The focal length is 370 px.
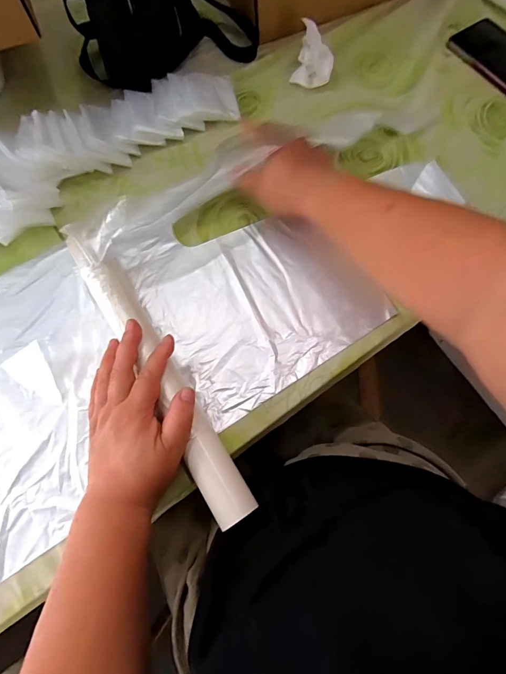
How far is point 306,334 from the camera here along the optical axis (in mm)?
416

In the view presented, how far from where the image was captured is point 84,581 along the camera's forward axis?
28.3 cm

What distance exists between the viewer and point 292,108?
0.52 meters

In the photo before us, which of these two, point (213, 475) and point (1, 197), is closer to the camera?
point (213, 475)

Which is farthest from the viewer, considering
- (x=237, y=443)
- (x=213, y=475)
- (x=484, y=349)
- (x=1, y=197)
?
(x=1, y=197)

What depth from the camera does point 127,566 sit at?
300 millimetres

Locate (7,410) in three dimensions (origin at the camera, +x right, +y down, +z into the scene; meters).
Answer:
(-0.268, 0.080, 0.400)

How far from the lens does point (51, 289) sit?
0.44 m

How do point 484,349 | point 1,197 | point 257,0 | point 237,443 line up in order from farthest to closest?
point 257,0 → point 1,197 → point 237,443 → point 484,349

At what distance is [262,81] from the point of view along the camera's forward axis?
0.53m

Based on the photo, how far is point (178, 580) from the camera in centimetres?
42.4

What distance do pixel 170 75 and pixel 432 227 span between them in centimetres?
44.0

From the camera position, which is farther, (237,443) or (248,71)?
(248,71)

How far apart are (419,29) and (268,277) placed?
46.1cm

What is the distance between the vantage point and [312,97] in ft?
1.73

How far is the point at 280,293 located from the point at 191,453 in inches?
8.03

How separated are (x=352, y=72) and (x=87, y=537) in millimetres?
655

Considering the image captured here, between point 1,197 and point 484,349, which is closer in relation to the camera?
point 484,349

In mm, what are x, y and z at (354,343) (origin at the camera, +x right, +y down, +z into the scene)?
(112, 7, 407)

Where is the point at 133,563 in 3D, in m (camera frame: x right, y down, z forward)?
(-0.099, 0.188, 0.304)

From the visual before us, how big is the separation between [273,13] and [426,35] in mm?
227

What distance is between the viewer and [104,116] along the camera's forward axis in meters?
0.50

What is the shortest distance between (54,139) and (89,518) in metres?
0.43
